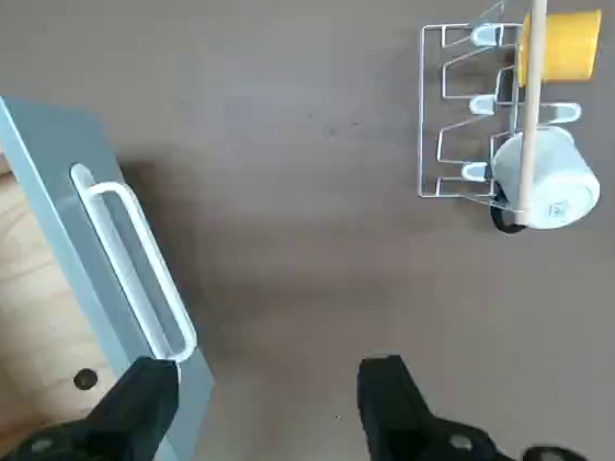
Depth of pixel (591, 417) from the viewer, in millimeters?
Close to 688 millimeters.

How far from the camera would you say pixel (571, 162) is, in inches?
The camera is 18.1 inches from pixel (571, 162).

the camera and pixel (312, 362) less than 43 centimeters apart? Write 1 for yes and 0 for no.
0

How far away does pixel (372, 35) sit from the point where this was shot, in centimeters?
Its depth is about 56.4 centimeters.

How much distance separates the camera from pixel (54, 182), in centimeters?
Its depth is about 30.6 centimeters.

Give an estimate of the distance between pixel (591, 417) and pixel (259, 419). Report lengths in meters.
Roughly 0.536 meters in a straight line.

